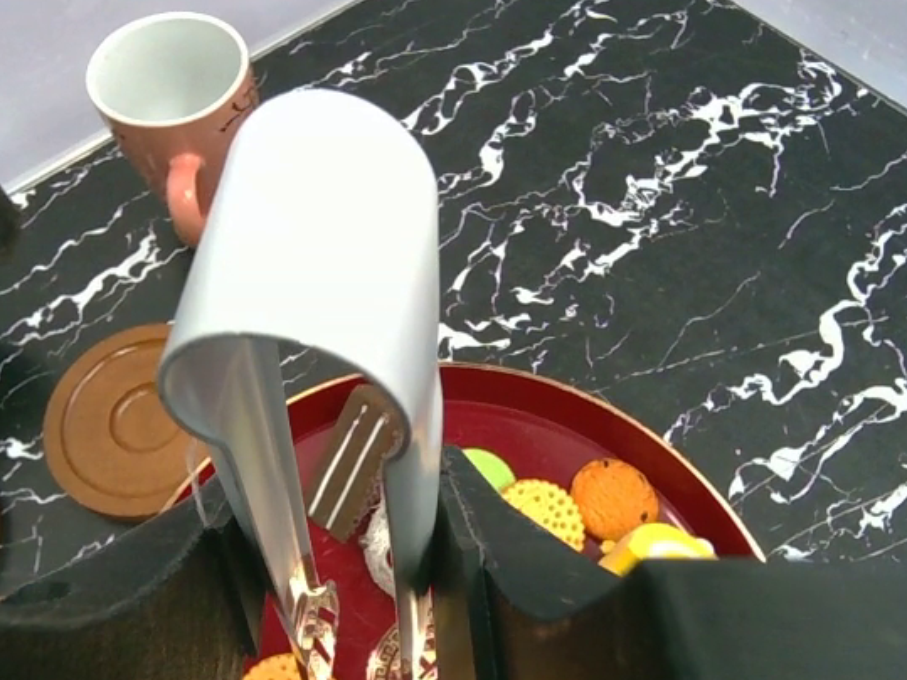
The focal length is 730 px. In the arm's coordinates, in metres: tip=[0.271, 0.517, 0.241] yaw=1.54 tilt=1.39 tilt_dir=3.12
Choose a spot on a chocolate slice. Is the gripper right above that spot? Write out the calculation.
Chocolate slice: at (364, 440)
Going straight down, the gripper lands at: (350, 458)
Gap right in the picture ≈ -0.013 m
Gap up in the picture ≈ 0.083 m
Picture right, in the arm's axes = (cos(yaw), sin(yaw)) = (cos(1.54), sin(1.54)) = (0.031, 1.000)
Picture up, in the arm's axes = (-sin(yaw), cos(yaw)) = (-1.000, 0.031)
Move = gap right * picture right + gap up * picture up = -0.013 * (0.031, 1.000) + 0.083 * (-1.000, 0.031) = (-0.083, -0.010) m
Goal = tip + move = (0.271, 0.517) + (-0.083, -0.010) = (0.188, 0.507) m
Length of the move = sqrt((-0.083)^2 + (-0.010)^2) = 0.084 m
Lined up (within 0.02 m)? 0.084 >= 0.02, so no
